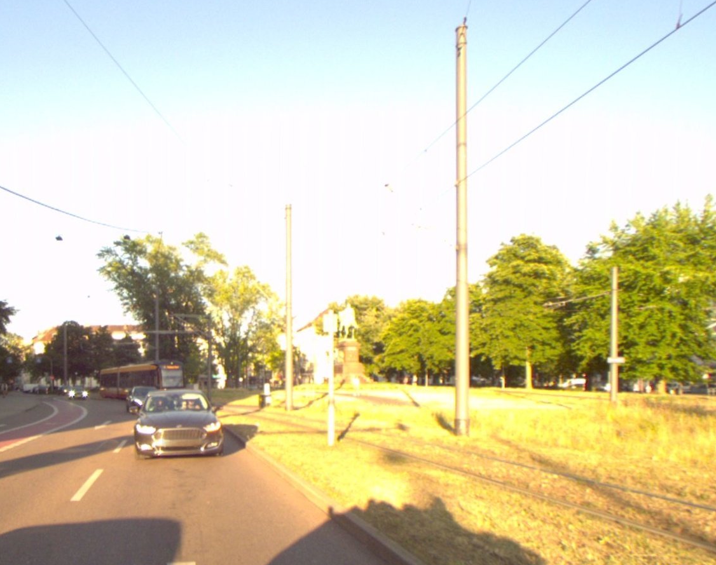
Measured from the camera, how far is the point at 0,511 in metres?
6.39

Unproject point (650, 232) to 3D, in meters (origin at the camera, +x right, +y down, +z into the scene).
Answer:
(21.51, -3.20, 57.06)

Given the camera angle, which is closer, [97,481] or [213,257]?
[97,481]

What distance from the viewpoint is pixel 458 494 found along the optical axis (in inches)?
337

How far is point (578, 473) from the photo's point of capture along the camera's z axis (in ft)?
37.8

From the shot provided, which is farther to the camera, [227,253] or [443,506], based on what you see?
[227,253]

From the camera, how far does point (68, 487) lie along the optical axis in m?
8.25

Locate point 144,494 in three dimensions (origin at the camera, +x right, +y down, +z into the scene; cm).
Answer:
(-315, 313, 789)

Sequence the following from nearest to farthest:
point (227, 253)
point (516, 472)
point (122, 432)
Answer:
point (516, 472)
point (122, 432)
point (227, 253)

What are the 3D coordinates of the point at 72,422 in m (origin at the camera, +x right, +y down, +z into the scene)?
(-12.86, 6.12, 23.59)

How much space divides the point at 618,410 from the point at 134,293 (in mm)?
57205

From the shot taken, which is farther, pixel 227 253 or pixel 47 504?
pixel 227 253

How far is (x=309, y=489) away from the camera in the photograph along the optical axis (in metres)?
8.08

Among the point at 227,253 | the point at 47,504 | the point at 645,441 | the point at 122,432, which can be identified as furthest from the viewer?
the point at 227,253

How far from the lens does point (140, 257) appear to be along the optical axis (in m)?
66.0

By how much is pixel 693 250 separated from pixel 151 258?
5191 cm

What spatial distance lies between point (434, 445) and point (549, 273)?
5160cm

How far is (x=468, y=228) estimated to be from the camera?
1801 centimetres

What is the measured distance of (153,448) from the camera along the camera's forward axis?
10.2 metres

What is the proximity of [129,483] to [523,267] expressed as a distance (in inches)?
2360

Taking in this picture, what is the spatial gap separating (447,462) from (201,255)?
6476cm

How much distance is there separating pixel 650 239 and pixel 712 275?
5325mm

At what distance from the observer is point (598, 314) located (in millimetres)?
58649
